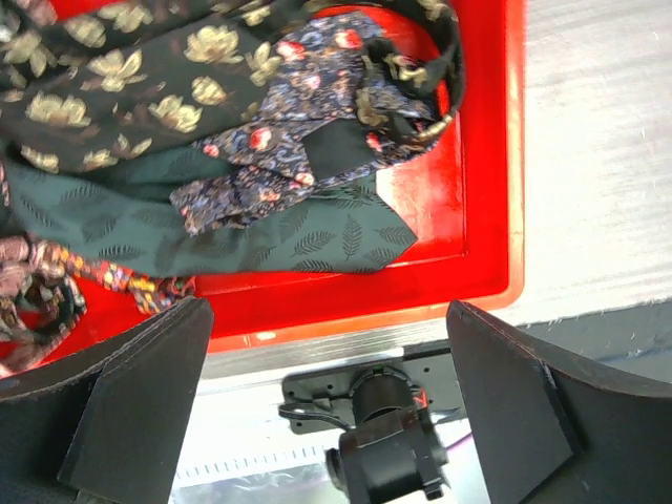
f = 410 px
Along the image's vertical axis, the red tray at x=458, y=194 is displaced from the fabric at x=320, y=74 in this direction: down.
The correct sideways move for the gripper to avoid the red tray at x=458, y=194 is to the left.
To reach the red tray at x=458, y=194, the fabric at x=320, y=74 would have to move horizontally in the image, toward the right.
